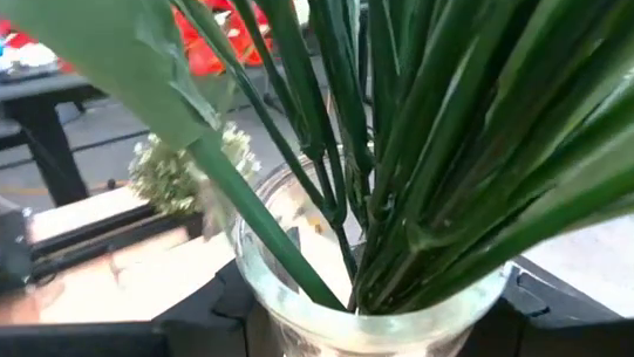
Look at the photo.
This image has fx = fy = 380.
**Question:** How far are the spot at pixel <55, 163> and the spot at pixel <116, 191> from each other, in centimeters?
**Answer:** 34.2 centimeters

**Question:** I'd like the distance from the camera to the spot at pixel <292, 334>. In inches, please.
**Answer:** 2.9 inches

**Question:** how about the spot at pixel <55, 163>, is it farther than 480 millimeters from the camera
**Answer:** Yes

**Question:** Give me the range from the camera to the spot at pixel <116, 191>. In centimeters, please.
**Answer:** 77.0 centimeters

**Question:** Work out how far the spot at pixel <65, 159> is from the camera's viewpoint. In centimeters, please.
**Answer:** 99.7 centimeters

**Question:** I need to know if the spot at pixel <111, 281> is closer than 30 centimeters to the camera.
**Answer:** No

